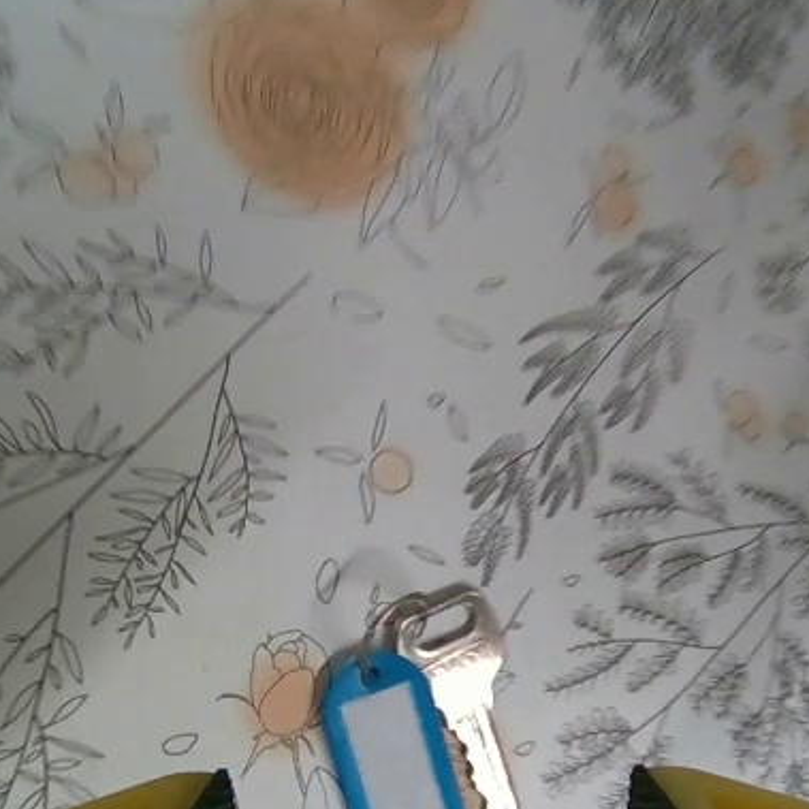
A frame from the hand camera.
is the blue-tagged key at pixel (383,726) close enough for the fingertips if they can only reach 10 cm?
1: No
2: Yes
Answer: 2
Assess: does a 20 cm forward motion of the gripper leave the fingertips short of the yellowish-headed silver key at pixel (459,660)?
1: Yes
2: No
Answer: 2
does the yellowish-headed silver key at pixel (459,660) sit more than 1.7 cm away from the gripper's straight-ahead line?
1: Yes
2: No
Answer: 1
